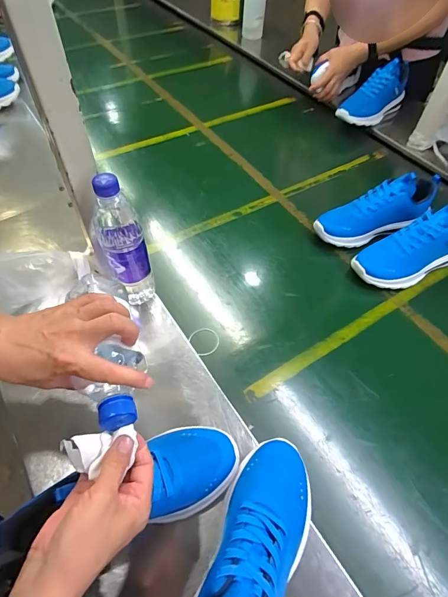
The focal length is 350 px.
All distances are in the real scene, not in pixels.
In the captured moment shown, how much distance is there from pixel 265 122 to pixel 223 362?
89.1cm

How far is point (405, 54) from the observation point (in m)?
1.028

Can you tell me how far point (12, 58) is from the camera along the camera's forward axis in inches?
41.92

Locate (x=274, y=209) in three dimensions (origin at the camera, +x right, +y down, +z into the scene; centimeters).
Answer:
(11.4, -20.2, 80.3)

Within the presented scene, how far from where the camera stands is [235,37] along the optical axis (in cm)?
137.1

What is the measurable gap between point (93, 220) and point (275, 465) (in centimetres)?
40.2

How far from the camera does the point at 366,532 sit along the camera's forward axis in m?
0.446

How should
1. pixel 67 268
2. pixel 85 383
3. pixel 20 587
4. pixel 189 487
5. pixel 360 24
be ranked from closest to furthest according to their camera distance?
pixel 20 587
pixel 85 383
pixel 189 487
pixel 67 268
pixel 360 24

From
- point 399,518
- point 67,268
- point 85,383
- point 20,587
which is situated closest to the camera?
point 20,587

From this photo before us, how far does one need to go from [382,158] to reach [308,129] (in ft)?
0.942

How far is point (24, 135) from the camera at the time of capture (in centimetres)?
99.3

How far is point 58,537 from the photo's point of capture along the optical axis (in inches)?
9.94

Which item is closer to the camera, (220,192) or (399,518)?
(399,518)

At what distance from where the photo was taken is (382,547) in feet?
1.437

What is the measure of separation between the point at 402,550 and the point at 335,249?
0.508 meters

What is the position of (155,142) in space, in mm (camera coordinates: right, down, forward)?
(-180, -412, 934)

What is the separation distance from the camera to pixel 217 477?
1.345 ft

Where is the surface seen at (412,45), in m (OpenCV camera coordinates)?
(0.540, -0.727, 1.017)

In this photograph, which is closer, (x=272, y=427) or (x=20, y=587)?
(x=20, y=587)

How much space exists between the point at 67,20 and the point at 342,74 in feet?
3.547

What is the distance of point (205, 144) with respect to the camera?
0.938 metres

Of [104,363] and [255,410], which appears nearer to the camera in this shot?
[104,363]
